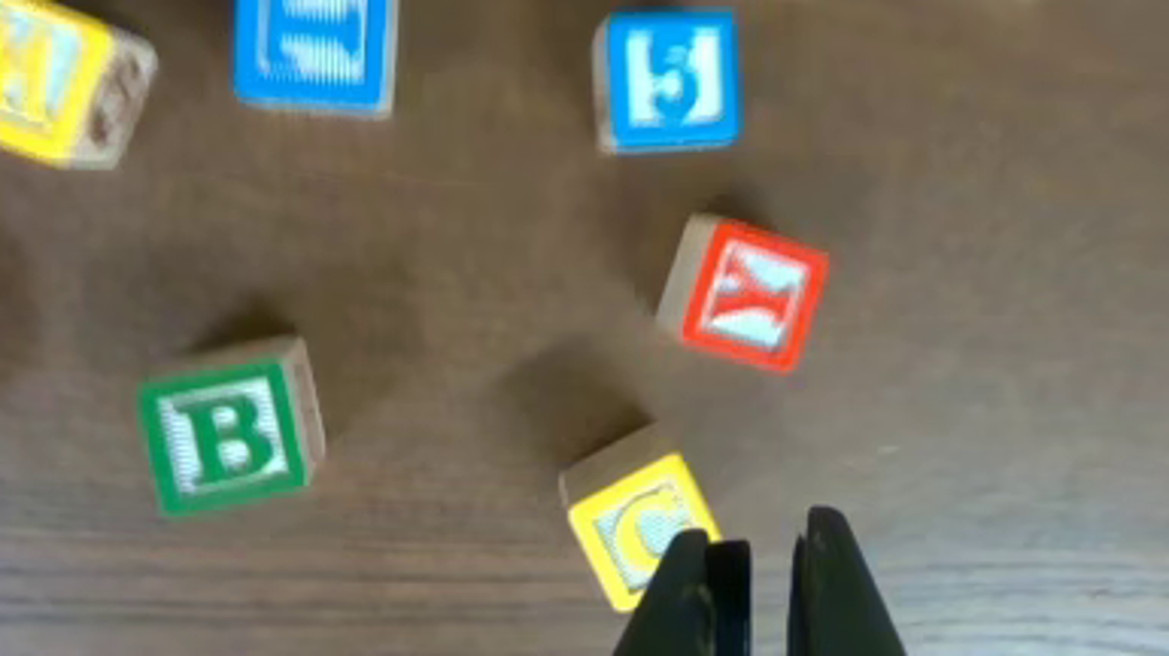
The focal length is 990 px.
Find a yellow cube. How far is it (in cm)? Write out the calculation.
Pixel: (633, 499)
Edge pixels: (585, 546), (699, 489)
Size in the image = √((699 - 585)² + (546 - 489)²) = 127 px
True size ≈ 3.0 cm
Distance from the camera = focal length × true size / size in the image = 990 × 3.0 / 127 = 23.4 cm
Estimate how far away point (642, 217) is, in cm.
26.3
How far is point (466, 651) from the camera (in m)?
0.258
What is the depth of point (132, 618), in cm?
23.8
